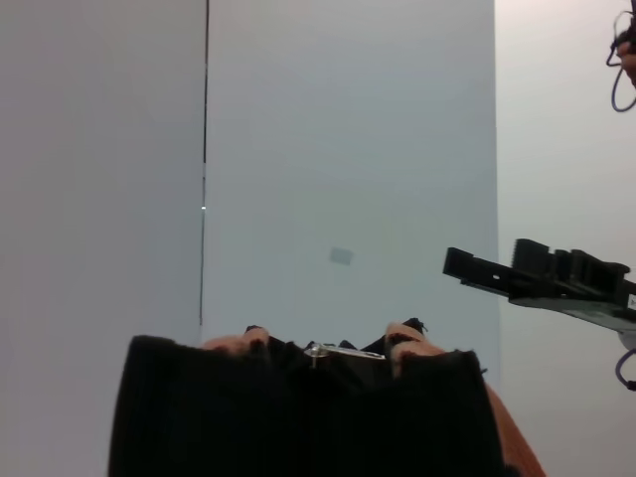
What's the straight distance from the spot at pixel x=604, y=413 over to the spot at pixel x=380, y=297, in centimetres? Tell me briefly.
Just about 112.4 cm.
Let me know the depth of the spot at pixel x=380, y=297. Give it in centimetres. Tell me briefly.
The spot at pixel x=380, y=297 sits about 76.4 cm away.
Does the spot at pixel x=604, y=413 appear closer to the camera than the spot at pixel x=427, y=70 in this picture? Yes or no?
No.
Where along the depth axis is the spot at pixel x=326, y=158, counting from the camera, in centimetres? Tell me briefly.
It's about 79.5 cm away.
What's the camera's distance to the spot at pixel x=473, y=158, in centimetres? Tell me briefly.
The spot at pixel x=473, y=158 sits about 74.9 cm away.
Length of the straight line joining the spot at pixel x=427, y=70 and the spot at pixel x=326, y=158, in centimetres? Tell me briefly.
I'd say 16.9 cm.
the spot at pixel x=259, y=137 vs the spot at pixel x=566, y=68, which is further away
Tell me briefly.
The farther one is the spot at pixel x=566, y=68.
